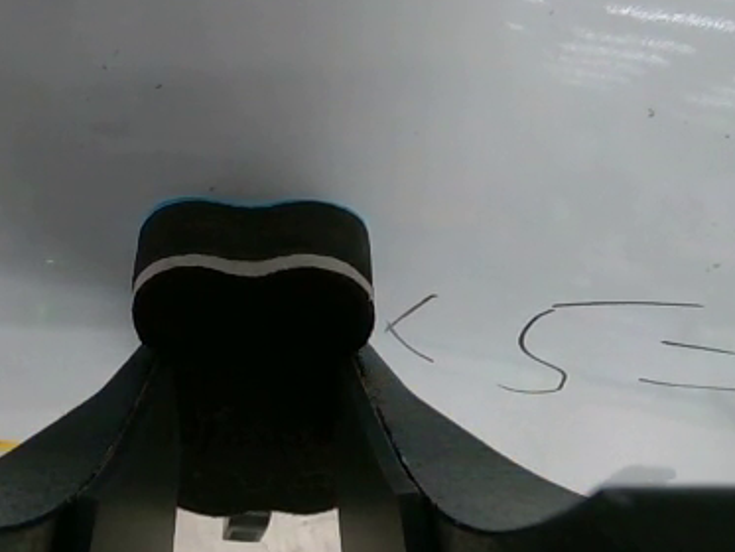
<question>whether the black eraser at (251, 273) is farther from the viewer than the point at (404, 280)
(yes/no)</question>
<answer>No</answer>
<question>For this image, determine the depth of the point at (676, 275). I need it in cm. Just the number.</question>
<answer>15.8</answer>
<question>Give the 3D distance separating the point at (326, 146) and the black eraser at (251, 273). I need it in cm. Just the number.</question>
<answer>2.4</answer>
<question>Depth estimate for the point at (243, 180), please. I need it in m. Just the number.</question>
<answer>0.131</answer>
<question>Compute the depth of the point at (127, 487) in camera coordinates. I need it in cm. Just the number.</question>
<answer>8.7</answer>
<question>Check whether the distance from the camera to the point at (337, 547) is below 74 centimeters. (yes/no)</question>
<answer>Yes</answer>
